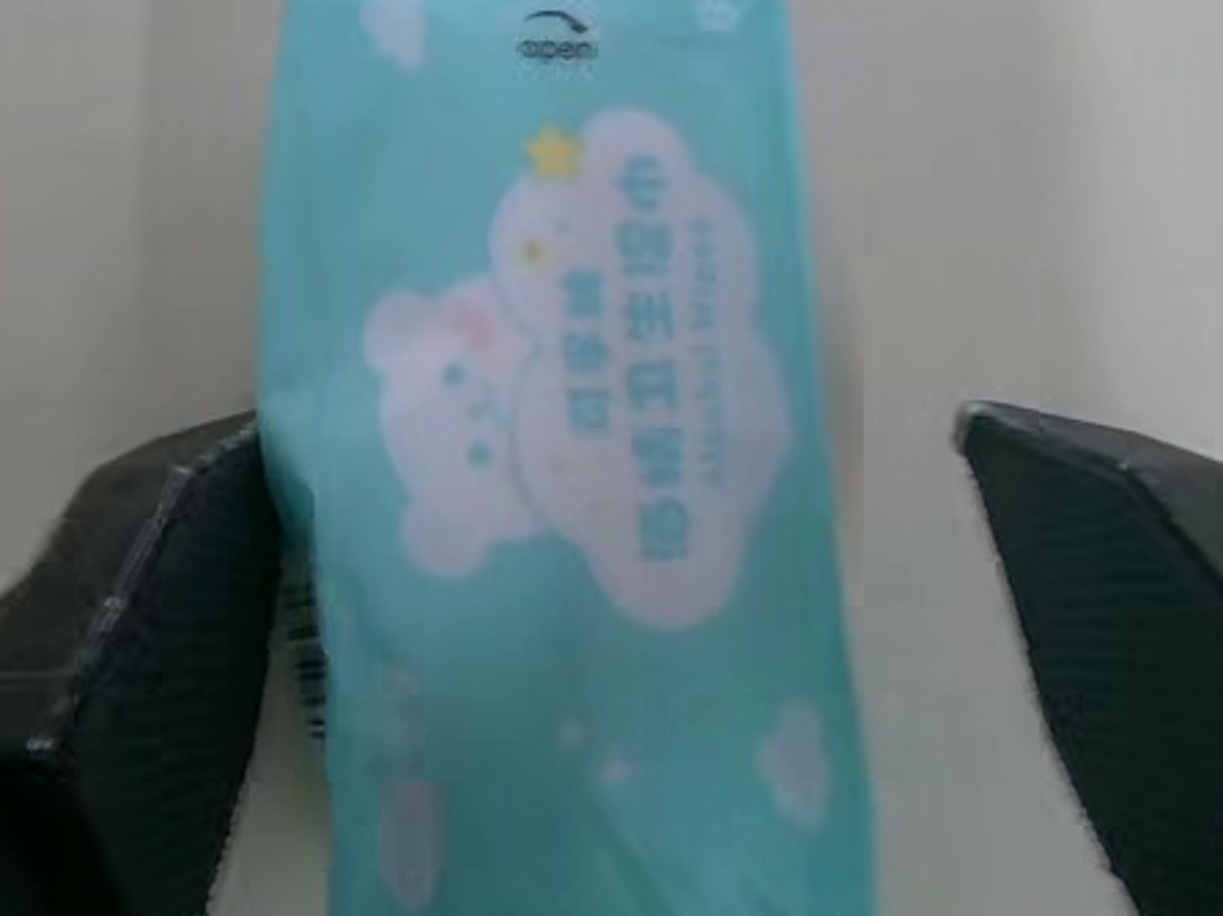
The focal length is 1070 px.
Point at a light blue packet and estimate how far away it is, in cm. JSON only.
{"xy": [547, 448], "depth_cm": 8.5}
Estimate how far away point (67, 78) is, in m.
0.103
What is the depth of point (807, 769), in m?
0.085
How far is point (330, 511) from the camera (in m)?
0.081
